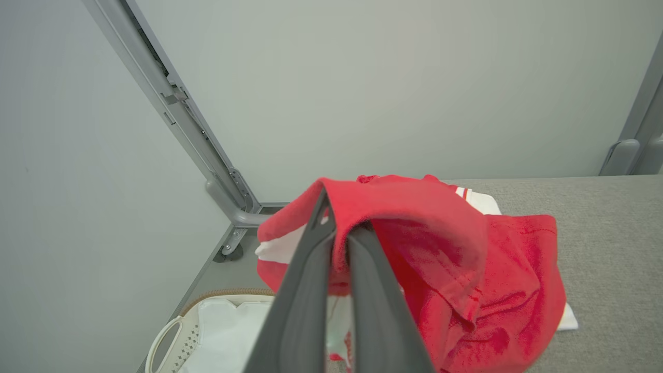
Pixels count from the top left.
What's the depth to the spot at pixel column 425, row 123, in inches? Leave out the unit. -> 22
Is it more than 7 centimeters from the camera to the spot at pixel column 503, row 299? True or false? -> True.
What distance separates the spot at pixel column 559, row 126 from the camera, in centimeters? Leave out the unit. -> 48
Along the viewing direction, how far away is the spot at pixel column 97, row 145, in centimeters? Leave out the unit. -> 48
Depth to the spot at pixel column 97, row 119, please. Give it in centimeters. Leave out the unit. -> 48
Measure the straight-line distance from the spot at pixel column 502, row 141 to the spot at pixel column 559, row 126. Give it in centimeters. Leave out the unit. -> 10
